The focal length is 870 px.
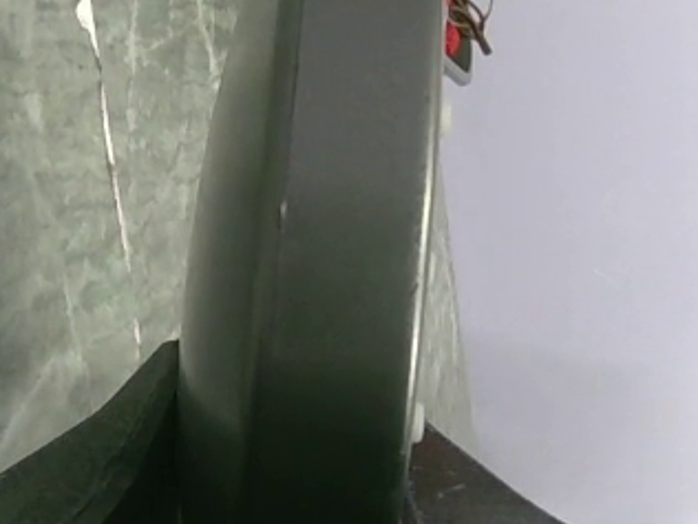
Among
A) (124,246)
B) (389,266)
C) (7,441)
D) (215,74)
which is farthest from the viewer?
(215,74)

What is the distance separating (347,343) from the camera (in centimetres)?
6.9

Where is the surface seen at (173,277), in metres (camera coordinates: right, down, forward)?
(-0.064, 0.006, 0.314)

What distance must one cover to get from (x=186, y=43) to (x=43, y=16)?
0.312ft

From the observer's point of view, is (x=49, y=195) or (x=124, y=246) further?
(x=124, y=246)

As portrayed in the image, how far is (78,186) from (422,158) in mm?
214

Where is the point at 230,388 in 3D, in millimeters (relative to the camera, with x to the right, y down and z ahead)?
(-10, 10, 71)

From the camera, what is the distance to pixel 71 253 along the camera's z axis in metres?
0.257

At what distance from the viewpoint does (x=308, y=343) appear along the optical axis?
67 millimetres

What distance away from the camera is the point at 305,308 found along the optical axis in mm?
68

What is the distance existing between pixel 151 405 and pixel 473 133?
799mm

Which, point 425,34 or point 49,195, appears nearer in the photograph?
point 425,34

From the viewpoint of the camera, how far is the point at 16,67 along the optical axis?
0.241m

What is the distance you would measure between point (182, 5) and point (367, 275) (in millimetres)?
304

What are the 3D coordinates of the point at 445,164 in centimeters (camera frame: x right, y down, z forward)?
(9.7, -9.9, 89.1)

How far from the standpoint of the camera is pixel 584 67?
84.9 cm

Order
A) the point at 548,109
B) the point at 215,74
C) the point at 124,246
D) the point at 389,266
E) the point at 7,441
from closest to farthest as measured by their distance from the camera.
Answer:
the point at 389,266
the point at 7,441
the point at 124,246
the point at 215,74
the point at 548,109

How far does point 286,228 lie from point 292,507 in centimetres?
2.2

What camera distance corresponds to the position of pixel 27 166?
24.0cm

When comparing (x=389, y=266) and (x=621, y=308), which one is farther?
(x=621, y=308)

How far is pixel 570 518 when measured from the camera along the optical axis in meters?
0.903

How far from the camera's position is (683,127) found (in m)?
0.831

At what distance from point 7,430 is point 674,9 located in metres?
0.773
